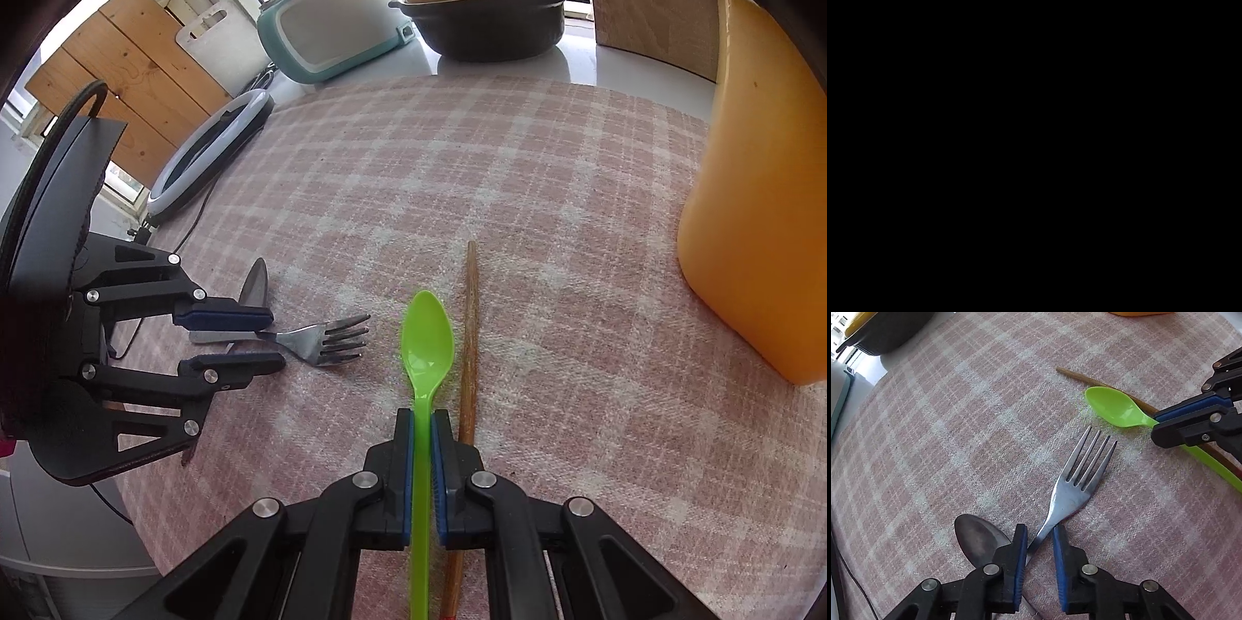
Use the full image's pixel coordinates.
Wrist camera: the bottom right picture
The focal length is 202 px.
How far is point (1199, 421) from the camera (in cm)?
8.2
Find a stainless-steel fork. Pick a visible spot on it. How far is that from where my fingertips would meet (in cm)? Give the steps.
Where the fingertips would meet: pixel (1038, 532), depth ~ 13.1 cm
Stainless-steel fork: pixel (1072, 483), depth ~ 12.9 cm
Forward = object depth - fingertip depth = 12.9 - 13.1 = -0.2 cm
Right of the fingertips ~ 2.2 cm
Down from the fingertips ~ -3.3 cm
Total distance = sqrt(forward**2 + right**2 + down**2) = sqrt((-0.2)**2 + 2.2**2 + (-3.3)**2) = 4.0 cm
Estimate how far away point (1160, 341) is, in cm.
13.6
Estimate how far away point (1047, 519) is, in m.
0.13
